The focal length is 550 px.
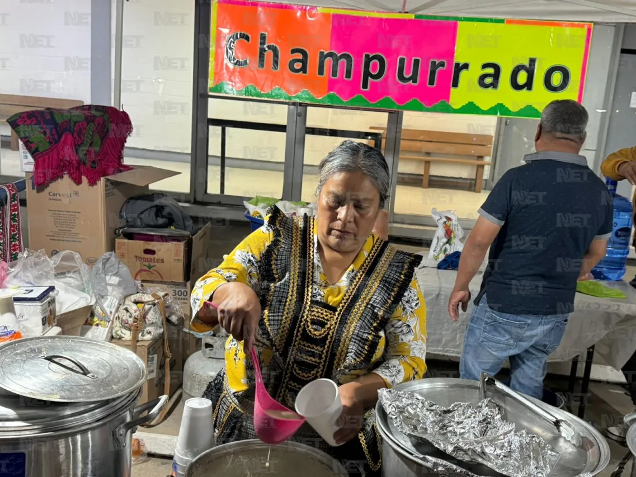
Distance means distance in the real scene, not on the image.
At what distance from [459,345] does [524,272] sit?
864 millimetres

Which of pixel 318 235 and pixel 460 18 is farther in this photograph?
pixel 460 18

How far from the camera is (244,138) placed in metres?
4.98

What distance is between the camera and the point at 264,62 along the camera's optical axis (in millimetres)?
3915

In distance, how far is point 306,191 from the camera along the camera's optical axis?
191 inches

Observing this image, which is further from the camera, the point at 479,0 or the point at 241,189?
the point at 241,189

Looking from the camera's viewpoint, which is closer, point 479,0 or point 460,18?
point 479,0

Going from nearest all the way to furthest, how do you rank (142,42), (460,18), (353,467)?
(353,467)
(460,18)
(142,42)

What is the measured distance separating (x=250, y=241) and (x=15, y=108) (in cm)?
450

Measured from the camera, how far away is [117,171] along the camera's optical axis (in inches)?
129

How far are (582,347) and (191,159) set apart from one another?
11.6 ft

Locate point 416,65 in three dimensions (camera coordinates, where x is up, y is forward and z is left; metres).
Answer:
(1.22, 3.83, -0.70)

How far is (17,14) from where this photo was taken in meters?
4.86

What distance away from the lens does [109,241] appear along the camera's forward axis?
3231 millimetres

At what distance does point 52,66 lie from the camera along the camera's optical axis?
17.0ft

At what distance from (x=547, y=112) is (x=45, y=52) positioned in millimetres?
4750

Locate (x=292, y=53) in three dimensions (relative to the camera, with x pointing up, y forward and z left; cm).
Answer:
(131, 387, 18)

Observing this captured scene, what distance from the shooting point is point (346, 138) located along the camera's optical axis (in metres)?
4.71

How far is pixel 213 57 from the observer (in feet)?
13.1

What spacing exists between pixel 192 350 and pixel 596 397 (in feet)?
8.35

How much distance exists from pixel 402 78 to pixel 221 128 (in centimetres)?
179

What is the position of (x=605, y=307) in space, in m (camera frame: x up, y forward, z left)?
(-0.35, 2.71, -1.45)

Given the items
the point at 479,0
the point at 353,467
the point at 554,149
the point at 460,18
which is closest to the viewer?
the point at 353,467
